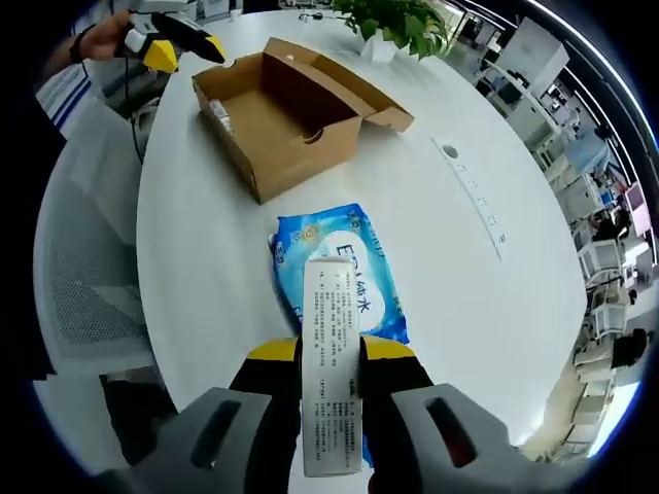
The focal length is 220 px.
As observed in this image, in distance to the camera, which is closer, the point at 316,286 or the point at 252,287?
the point at 316,286

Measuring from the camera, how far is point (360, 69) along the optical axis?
0.465 meters

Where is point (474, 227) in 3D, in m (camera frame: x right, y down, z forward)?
(0.255, -0.028, 0.325)

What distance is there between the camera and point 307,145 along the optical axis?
0.229 meters

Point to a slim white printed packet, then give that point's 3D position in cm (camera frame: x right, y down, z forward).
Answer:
[332, 340], at (0.1, 4.5, 9.4)

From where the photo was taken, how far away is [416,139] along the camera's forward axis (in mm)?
377

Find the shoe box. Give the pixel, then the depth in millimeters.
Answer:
(289, 125), 330 millimeters

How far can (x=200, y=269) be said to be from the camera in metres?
0.234

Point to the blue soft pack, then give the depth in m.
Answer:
(378, 278), 0.230 m

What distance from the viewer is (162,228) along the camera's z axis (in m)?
0.240

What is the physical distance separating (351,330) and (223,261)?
20.2 cm

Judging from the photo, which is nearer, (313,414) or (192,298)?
(313,414)

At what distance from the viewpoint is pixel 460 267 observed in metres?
0.293

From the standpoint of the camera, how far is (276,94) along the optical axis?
356 mm

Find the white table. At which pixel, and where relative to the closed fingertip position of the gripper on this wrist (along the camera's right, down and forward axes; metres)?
(475,300), offset (0.216, 0.033, 0.151)

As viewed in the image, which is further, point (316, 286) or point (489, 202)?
point (489, 202)

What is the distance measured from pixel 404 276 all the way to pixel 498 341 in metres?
0.229

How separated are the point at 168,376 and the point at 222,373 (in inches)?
3.31

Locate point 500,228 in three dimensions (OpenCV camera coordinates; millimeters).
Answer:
(346, -30, 341)

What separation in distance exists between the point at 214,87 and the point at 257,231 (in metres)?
0.317

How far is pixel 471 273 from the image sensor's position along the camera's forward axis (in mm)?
293
